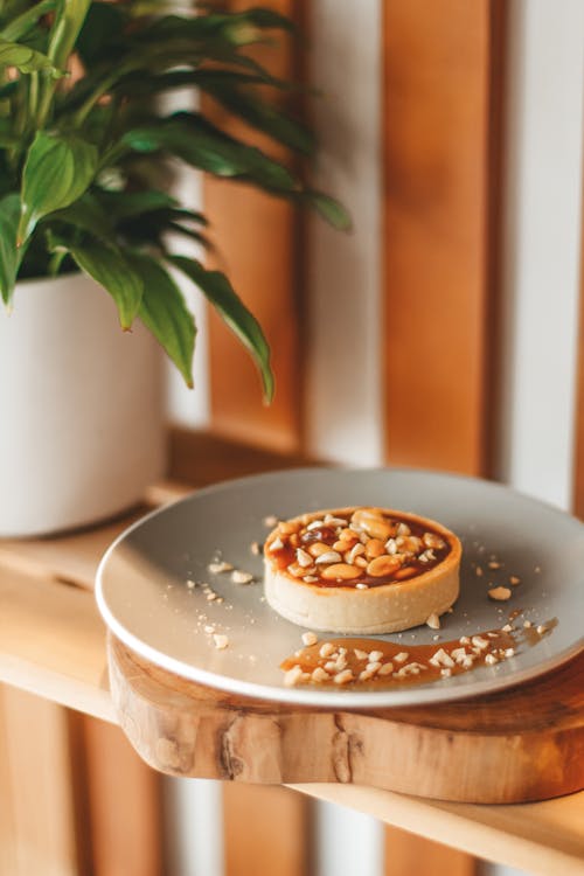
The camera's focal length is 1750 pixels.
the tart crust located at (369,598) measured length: 8.1 centimeters
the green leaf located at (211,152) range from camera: 83.7 centimeters
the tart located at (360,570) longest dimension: 8.2 centimeters
